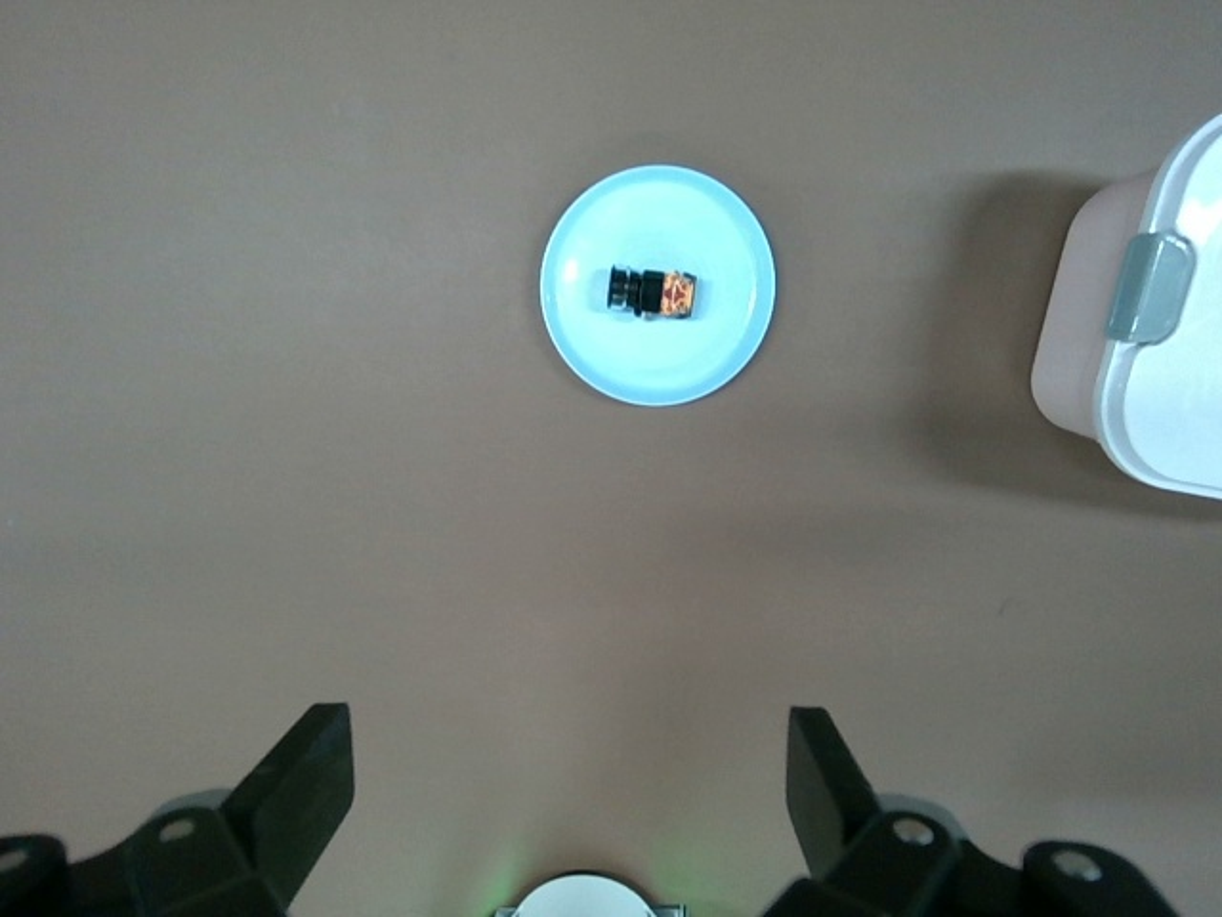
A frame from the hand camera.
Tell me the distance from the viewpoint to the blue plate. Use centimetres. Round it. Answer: 58 centimeters.
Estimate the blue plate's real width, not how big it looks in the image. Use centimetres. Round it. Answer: 18 centimeters.
